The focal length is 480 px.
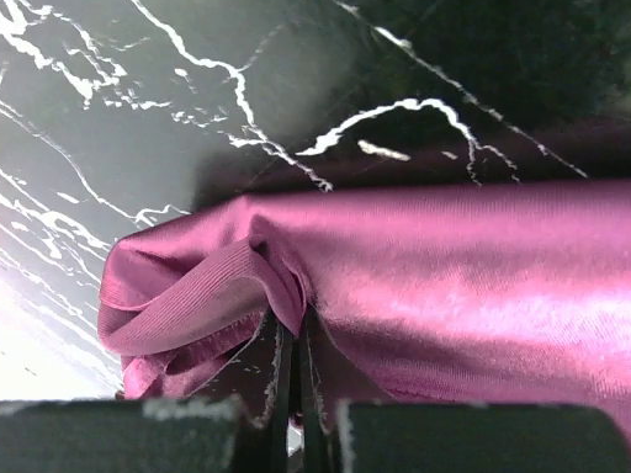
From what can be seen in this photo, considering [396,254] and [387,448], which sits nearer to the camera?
[387,448]

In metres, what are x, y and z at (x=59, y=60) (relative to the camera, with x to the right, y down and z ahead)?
(-0.071, -0.049, 0.133)

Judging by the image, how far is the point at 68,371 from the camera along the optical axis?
44.1 centimetres

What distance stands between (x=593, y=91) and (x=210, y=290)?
0.091 metres

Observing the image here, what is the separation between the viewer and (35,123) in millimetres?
163

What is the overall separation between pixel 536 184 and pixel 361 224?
3.8 cm

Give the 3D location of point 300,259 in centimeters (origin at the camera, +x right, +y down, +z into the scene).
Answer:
(-0.4, 0.6, 12.6)

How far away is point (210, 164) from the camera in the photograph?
0.444 feet

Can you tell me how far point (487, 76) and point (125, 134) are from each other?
0.344 feet

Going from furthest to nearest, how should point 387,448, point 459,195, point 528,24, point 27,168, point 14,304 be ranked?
point 14,304, point 27,168, point 459,195, point 528,24, point 387,448

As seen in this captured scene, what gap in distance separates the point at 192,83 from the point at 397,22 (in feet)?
0.177

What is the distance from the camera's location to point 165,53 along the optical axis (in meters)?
0.114

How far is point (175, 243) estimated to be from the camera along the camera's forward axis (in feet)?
0.490

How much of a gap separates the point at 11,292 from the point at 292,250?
0.983 ft

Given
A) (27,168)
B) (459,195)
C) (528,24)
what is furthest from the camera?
(27,168)

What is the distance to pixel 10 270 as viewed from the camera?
296 millimetres

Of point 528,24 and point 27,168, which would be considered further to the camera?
point 27,168

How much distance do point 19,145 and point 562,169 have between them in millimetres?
181

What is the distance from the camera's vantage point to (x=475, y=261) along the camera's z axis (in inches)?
4.00

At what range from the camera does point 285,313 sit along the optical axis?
0.120 m

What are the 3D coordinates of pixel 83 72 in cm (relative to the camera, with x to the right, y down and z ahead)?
(-6.4, -4.5, 13.2)

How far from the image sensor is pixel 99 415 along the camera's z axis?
33 millimetres
